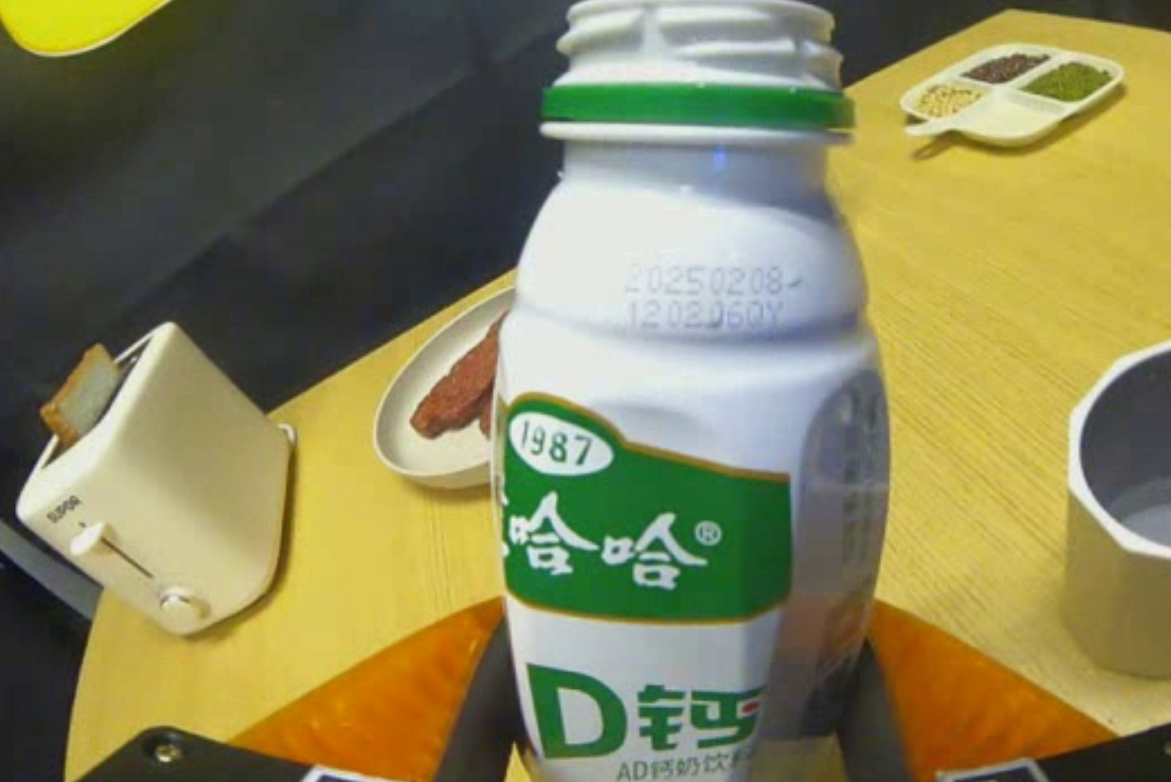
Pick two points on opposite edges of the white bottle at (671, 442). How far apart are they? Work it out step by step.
True size ≈ 4.8 cm
Endpoints: (498, 442), (886, 442)
Apparent size = 886 − 498 = 388 px
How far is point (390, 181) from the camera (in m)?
0.68
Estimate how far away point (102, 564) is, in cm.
30.9
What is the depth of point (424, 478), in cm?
40.8
